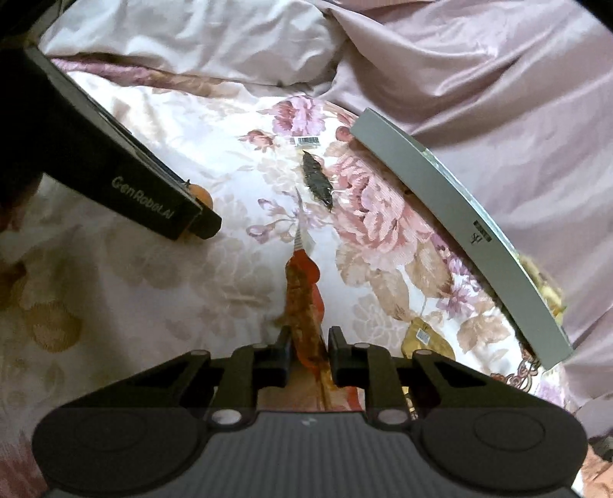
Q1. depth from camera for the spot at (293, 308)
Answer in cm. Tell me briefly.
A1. The camera is 13.7cm from the spot at (293, 308).

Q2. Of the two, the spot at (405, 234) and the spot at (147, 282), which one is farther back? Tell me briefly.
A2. The spot at (405, 234), I'd say.

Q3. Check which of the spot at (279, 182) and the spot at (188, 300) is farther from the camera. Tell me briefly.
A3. The spot at (279, 182) sits farther back.

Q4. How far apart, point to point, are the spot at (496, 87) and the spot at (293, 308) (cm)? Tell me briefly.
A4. approx 52.3cm

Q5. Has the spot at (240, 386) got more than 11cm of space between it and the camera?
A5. no

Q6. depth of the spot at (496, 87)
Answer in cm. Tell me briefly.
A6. 34.9cm from the camera.

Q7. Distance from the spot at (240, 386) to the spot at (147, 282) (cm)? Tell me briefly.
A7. I'd say 9.9cm.

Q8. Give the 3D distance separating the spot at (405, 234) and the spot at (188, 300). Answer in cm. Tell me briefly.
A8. Close to 22.0cm.

